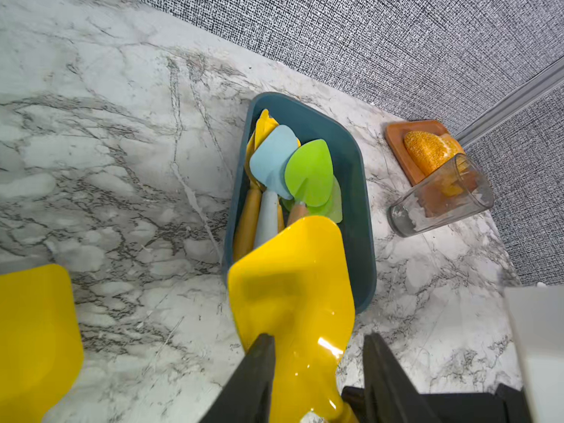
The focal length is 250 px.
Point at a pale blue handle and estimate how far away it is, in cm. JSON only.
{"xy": [267, 225], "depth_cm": 25.4}
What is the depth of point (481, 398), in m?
0.109
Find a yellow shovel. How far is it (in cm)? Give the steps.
Location: (290, 286)
Endpoints: (239, 336), (354, 315)
Span in the image = sqrt((354 - 239)**2 + (336 - 315)**2) = 117 px
Actual span ~ 5.5 cm
Distance from the camera = focal length * actual span / span in the image = 250 * 5.5 / 117 = 11.8 cm
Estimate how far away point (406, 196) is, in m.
0.394
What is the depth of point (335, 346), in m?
0.122
